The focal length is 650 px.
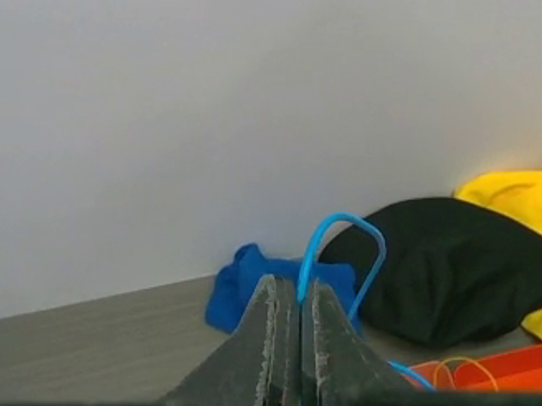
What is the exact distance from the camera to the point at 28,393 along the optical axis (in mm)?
771

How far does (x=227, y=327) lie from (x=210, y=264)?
96 mm

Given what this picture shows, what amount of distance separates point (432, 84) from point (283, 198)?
22.5cm

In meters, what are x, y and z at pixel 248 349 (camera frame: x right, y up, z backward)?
(-0.003, -0.022, -0.097)

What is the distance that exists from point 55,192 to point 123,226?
92 millimetres

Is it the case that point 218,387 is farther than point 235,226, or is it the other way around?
point 235,226

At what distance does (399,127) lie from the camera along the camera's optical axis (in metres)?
0.76

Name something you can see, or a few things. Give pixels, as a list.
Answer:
- blue cable (309,258)

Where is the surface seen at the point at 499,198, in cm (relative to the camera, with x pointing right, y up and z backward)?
(29.8, 0.5, -82.6)

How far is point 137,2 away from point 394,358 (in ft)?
1.57

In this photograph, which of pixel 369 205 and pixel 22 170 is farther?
pixel 369 205

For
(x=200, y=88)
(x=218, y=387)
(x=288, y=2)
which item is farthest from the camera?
(x=200, y=88)

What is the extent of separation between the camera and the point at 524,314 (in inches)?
29.17

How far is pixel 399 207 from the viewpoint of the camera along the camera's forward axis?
83.5 centimetres

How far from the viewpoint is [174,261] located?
0.84 m

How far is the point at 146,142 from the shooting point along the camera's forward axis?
2.330ft

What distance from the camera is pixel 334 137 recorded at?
752 mm

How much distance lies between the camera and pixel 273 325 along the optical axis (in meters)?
0.11
